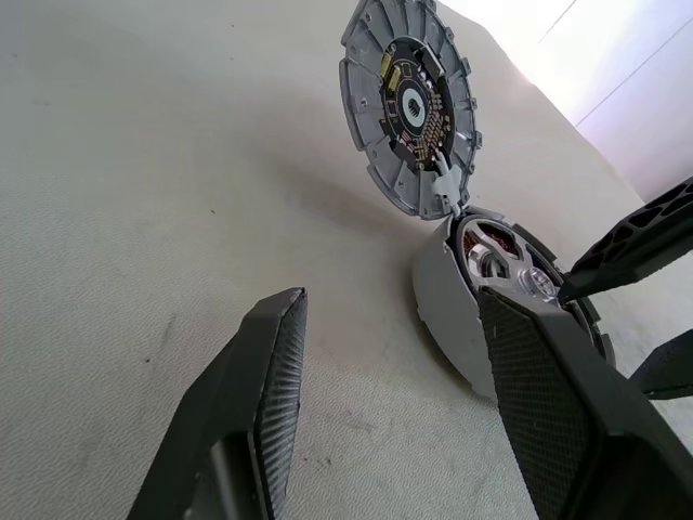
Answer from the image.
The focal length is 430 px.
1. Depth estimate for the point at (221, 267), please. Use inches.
5.6 inches
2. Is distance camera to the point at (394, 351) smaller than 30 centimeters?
yes
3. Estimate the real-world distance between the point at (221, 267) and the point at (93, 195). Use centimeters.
4.5 centimeters
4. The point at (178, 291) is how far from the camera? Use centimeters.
12.7 centimeters
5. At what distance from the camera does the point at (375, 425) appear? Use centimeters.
13.5 centimeters
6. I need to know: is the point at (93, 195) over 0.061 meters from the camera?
yes
